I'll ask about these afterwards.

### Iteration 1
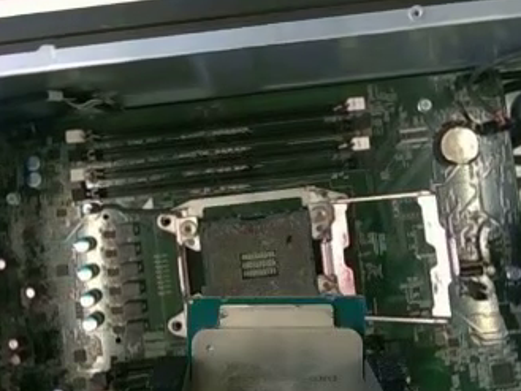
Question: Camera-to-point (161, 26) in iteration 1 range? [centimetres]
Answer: Approx. 19.0 centimeters.


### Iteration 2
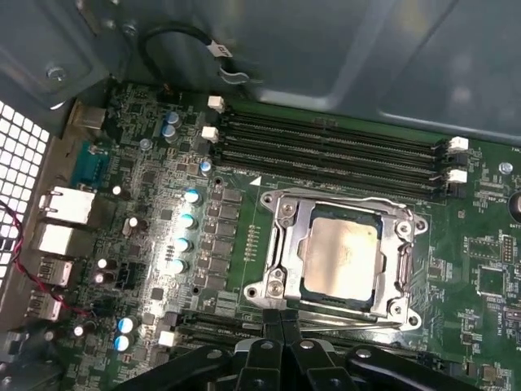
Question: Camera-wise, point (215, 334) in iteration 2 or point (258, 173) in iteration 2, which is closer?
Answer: Point (215, 334) in iteration 2.

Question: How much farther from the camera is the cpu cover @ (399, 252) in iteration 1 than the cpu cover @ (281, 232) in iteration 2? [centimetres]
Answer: 15.2 centimeters.

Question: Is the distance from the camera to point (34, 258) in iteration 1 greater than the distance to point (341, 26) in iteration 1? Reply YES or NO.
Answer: YES.

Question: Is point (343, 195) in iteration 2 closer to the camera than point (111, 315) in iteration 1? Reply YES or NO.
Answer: YES.

